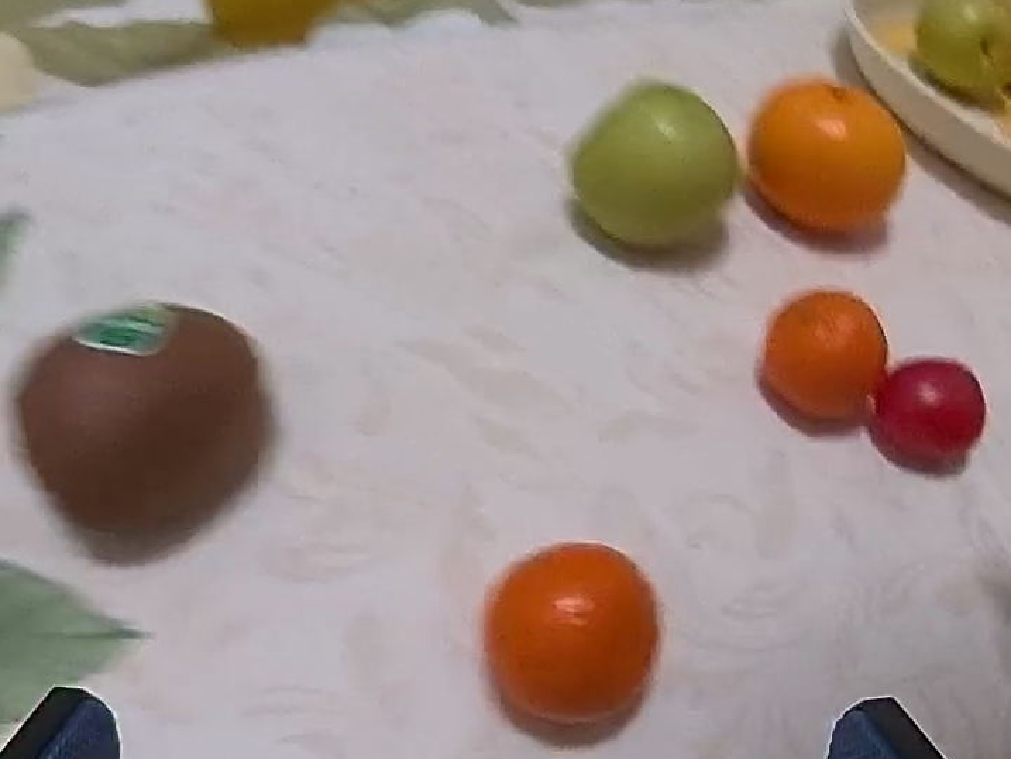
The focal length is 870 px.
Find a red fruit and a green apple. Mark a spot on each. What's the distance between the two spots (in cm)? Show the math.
Red fruit: at (925, 402), depth ≈ 21.9 cm
Green apple: at (652, 167), depth ≈ 24.1 cm
Offset in the image plane ≈ 10.1 cm
Depth offset = 24.1 − 21.9 = 2.2 cm
Total distance = √(offset in the image plane² + depth offset²) = √(10.1² + 2.2²) = 10.3 cm
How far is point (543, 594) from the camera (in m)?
0.168
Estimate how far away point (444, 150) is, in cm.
29.5
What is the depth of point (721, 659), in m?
0.194
